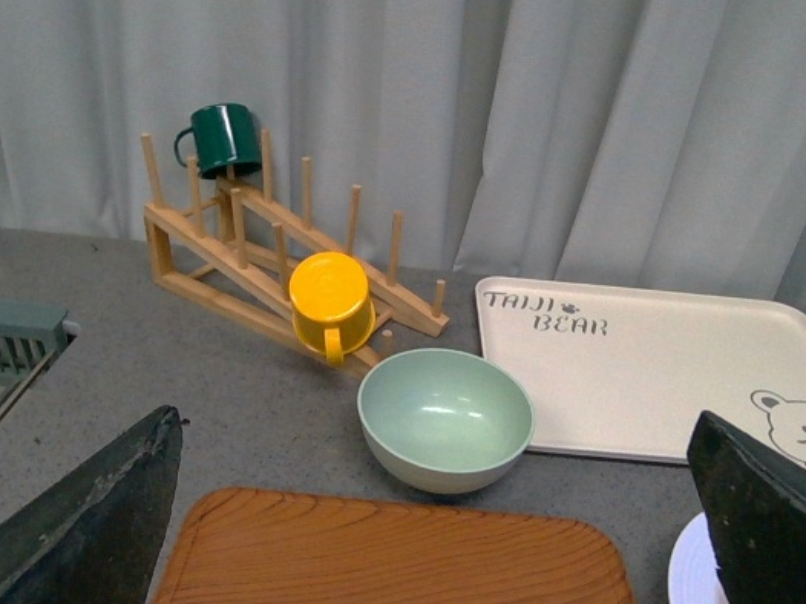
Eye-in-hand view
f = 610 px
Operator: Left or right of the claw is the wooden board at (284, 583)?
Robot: Left, no doubt.
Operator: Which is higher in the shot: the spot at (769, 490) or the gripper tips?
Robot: The gripper tips are higher in the shot.
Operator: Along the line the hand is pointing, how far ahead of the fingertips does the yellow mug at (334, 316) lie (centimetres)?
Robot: I'd say 35.8 cm.
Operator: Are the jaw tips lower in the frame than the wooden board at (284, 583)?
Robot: No.
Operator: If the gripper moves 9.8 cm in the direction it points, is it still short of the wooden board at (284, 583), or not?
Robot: yes
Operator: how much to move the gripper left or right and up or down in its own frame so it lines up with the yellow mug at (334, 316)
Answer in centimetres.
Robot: You'd move 4.1 cm to the left and 18.4 cm down.
